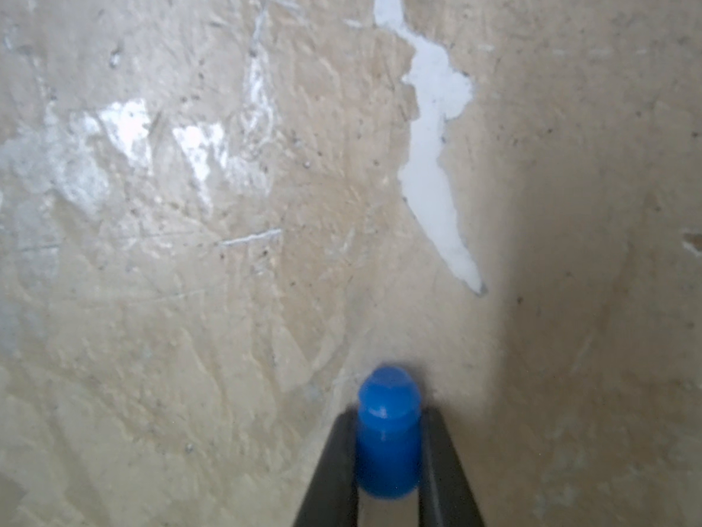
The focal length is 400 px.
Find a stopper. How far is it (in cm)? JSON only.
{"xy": [388, 447], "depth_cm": 8.5}
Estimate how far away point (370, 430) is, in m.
0.09
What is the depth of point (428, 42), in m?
0.08
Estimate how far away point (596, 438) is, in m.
0.10
